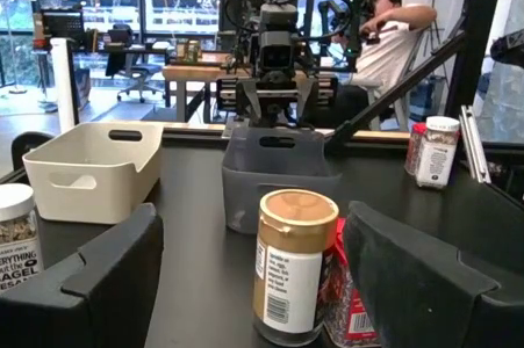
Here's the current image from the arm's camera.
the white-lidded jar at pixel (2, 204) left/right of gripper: left
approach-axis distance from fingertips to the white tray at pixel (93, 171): 33.2 centimeters
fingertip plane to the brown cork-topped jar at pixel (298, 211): 16.5 centimeters
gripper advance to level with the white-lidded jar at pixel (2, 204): 19.7 centimeters
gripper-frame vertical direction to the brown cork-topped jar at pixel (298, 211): down
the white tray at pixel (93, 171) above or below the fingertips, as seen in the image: above
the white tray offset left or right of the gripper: left: 16.4 centimeters
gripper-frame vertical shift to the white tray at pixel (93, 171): down: 11.7 centimeters
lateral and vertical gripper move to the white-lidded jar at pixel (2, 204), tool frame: left: 19.9 centimeters, down: 9.5 centimeters
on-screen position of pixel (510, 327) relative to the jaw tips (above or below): below
